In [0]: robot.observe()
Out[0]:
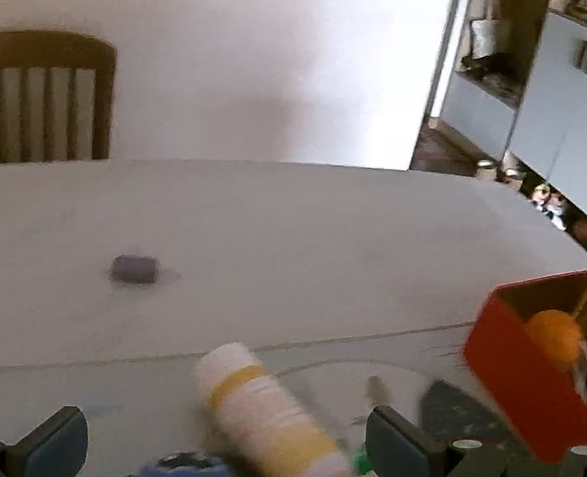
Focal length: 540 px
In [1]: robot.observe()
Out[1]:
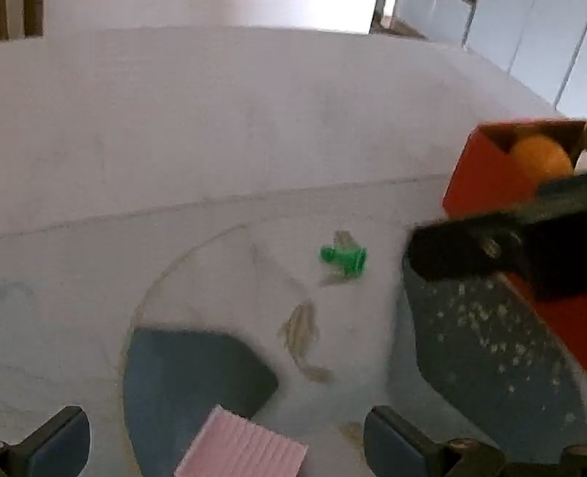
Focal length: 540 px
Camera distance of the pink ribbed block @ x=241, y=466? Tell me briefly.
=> About 19.7 cm from the camera.
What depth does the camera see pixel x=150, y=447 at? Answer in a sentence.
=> The depth is 20.4 cm.
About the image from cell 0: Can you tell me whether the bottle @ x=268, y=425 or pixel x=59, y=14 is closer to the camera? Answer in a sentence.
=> It looks like the bottle @ x=268, y=425 is nearer.
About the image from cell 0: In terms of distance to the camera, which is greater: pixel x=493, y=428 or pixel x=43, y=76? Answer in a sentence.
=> The farther one is pixel x=43, y=76.
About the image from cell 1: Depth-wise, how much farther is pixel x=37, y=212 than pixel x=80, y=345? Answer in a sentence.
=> Pixel x=37, y=212 is farther by 6.1 cm.
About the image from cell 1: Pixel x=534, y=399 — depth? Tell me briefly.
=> Approximately 26.2 cm.
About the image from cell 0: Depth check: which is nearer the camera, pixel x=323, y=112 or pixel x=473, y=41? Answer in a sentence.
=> It looks like pixel x=323, y=112 is nearer.
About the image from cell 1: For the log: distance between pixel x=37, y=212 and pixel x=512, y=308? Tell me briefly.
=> About 29.1 cm apart.
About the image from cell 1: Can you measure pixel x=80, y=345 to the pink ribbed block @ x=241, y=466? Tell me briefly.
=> Best guess: 9.5 cm.
